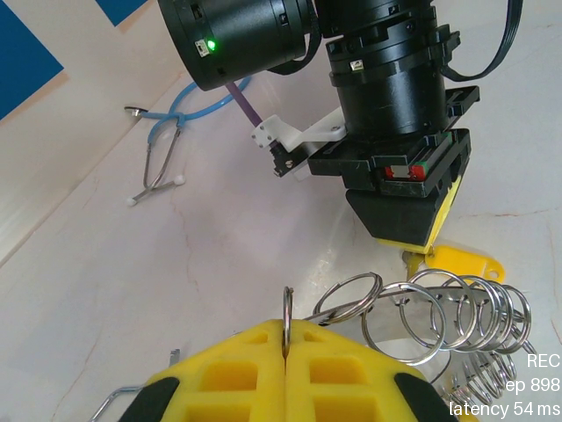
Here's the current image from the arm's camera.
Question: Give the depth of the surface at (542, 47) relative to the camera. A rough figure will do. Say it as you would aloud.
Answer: three hundred thirty-five millimetres

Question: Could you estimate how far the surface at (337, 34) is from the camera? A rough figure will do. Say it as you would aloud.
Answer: one hundred seventy millimetres

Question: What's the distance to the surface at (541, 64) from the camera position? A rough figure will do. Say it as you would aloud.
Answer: three hundred twenty-three millimetres

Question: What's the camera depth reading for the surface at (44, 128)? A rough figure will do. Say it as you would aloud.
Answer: five hundred forty-five millimetres

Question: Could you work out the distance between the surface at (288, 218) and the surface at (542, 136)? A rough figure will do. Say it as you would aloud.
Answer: two hundred twenty millimetres

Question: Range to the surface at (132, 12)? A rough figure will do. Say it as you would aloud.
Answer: six hundred thirty-six millimetres

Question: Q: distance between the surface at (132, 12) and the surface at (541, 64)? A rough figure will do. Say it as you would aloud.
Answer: six hundred fifty-one millimetres

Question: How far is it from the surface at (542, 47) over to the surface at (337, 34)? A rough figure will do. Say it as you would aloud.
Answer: two hundred ninety-one millimetres

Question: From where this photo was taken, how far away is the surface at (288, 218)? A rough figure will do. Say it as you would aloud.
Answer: three hundred twenty-seven millimetres

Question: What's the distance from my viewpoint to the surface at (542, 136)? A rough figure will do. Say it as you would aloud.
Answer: two hundred seventy-three millimetres

